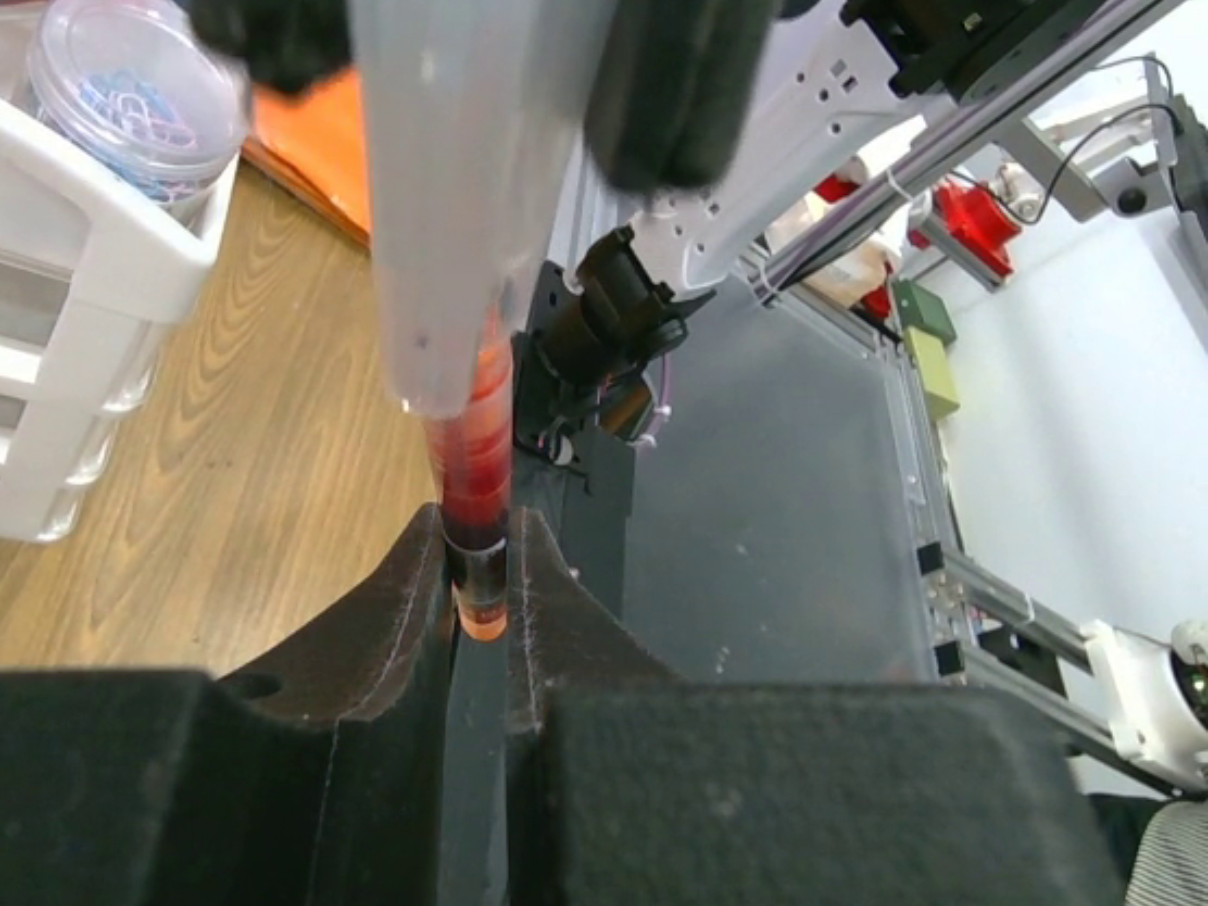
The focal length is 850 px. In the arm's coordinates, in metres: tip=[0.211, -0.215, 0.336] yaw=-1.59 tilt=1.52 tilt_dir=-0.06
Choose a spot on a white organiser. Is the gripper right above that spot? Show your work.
White organiser: pixel (3, 290)
Going straight down, the gripper lands at: (97, 822)
Gap right in the picture ~ -0.097 m
Gap up in the picture ~ 0.118 m
Picture right, in the arm's axes = (cos(yaw), sin(yaw)) = (cos(-1.59), sin(-1.59)) = (-0.019, -1.000)
Picture up, in the arm's axes = (-sin(yaw), cos(yaw)) = (1.000, -0.019)
Move = gap right * picture right + gap up * picture up = -0.097 * (-0.019, -1.000) + 0.118 * (1.000, -0.019) = (0.120, 0.095) m
New position = tip + move = (0.211, -0.215) + (0.120, 0.095) = (0.331, -0.120) m
Length of the move = sqrt(0.120**2 + 0.095**2) = 0.153 m
Lined up (within 0.02 m)? 0.153 >= 0.02, so no
